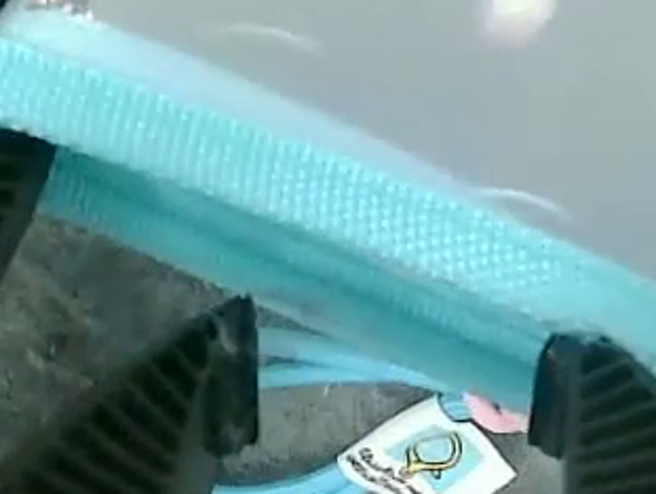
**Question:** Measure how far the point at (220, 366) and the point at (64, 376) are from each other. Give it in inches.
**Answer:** Somewhere around 5.0 inches.

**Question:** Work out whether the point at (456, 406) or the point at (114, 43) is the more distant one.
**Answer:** It would be the point at (456, 406).

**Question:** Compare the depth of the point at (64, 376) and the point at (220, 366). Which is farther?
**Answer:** It's the point at (64, 376).

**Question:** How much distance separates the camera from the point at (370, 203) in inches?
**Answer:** 4.9 inches from the camera.

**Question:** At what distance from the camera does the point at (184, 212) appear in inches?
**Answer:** 5.8 inches.

